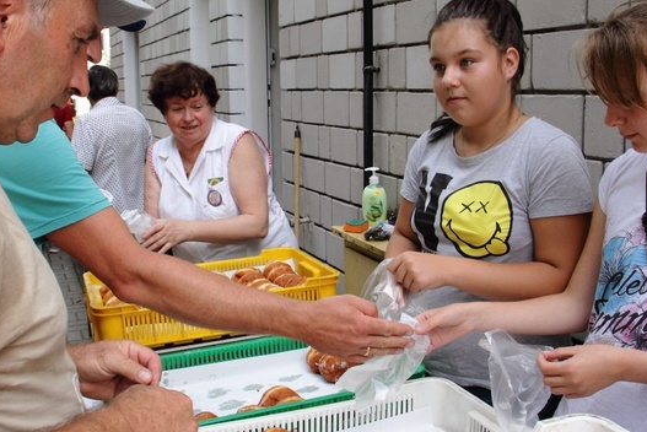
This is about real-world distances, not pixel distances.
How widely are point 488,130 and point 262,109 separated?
5.63m

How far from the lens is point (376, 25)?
15.2 ft

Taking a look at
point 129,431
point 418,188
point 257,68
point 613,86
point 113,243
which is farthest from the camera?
point 257,68

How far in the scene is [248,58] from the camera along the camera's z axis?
757 cm

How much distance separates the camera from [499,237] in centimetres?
218

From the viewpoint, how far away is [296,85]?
612 centimetres

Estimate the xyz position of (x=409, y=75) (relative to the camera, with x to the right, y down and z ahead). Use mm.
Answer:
(525, -864, 4276)

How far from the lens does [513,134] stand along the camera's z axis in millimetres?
2232

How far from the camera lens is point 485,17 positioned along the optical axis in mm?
2263

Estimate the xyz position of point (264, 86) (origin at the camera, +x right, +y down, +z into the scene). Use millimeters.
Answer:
(-666, -1459, 7731)

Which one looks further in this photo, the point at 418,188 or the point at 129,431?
the point at 418,188

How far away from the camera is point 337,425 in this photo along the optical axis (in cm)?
188

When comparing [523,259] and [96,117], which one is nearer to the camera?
[523,259]

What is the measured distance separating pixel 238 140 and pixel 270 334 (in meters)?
1.90

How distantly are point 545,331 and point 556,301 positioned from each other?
0.31 feet

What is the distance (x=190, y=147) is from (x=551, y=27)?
1.95 m

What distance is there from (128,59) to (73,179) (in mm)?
14280

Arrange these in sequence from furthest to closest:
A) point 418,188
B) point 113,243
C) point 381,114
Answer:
point 381,114
point 418,188
point 113,243

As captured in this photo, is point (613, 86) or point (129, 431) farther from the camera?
point (613, 86)

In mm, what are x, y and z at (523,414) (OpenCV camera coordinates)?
(471, 468, 1672)

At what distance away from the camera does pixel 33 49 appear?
1211 mm

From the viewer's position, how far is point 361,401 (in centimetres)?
184

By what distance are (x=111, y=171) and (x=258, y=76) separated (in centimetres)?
303
